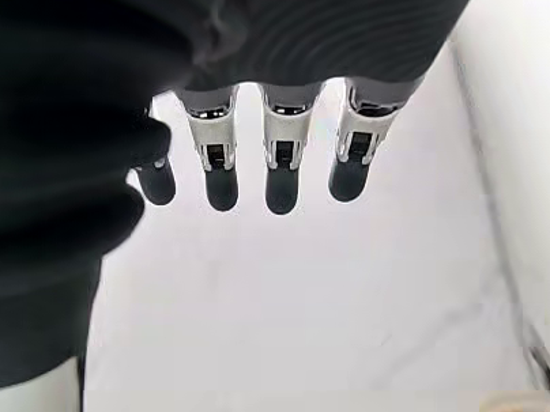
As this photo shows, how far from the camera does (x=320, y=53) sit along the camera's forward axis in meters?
0.088

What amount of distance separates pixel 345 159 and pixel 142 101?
4.91 inches

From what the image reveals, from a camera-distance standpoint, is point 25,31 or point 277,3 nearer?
point 25,31

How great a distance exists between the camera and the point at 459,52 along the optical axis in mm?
692

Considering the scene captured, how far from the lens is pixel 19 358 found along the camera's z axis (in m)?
0.059

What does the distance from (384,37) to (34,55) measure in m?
0.060

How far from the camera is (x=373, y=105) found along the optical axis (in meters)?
0.134

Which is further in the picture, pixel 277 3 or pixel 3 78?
pixel 277 3

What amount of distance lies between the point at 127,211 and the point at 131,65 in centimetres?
2.1

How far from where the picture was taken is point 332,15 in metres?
0.077

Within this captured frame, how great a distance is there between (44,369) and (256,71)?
0.069 m

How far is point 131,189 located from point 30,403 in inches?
1.50

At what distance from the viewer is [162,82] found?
0.067 meters

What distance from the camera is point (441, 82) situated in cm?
71.1

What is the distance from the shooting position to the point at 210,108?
0.430 ft

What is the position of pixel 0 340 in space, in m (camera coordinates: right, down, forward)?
(-0.038, 0.019, 0.055)

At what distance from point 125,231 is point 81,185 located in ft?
0.040

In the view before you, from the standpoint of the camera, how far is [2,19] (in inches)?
1.72

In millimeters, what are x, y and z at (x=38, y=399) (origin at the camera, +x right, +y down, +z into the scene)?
(-38, 31, 64)

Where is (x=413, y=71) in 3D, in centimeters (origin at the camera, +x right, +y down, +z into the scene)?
(2.8, -2.7, 9.6)
